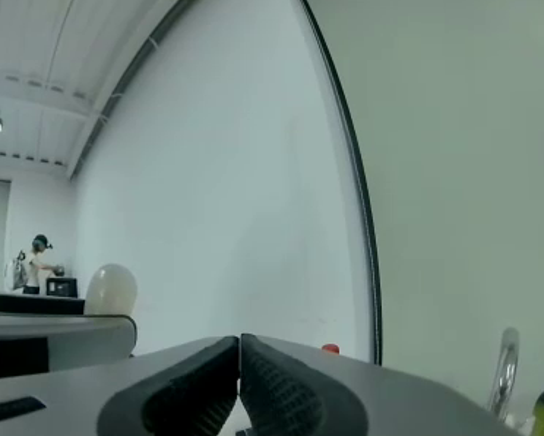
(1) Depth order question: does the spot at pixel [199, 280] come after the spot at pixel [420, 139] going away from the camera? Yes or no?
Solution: yes
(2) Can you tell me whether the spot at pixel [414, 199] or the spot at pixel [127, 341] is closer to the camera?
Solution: the spot at pixel [127, 341]
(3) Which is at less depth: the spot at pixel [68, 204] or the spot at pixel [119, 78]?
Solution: the spot at pixel [119, 78]
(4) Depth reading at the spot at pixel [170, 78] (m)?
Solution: 1.083 m
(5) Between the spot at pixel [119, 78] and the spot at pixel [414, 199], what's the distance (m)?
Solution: 2.243 m
